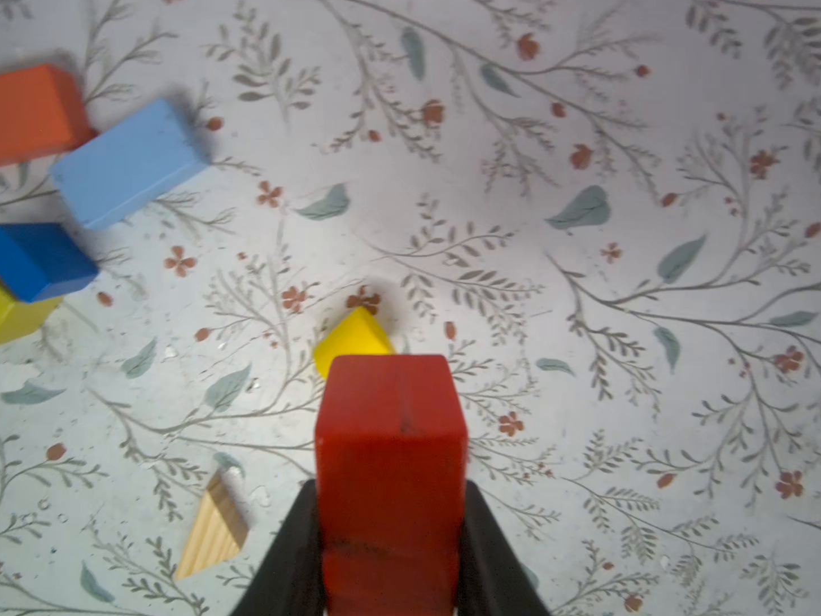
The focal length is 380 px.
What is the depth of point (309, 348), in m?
0.200
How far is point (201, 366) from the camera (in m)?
0.198
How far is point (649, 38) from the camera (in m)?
0.184
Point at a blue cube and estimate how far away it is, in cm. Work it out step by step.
Pixel: (144, 156)
Opposite edges: (67, 203), (190, 128)
Size in the image = sqrt((190 - 67)^2 + (203 - 128)^2) = 144 px
Physical size: about 6.4 cm
Depth = focal length * physical size / size in the image = 380 * 6.4 / 144 = 16.9 cm
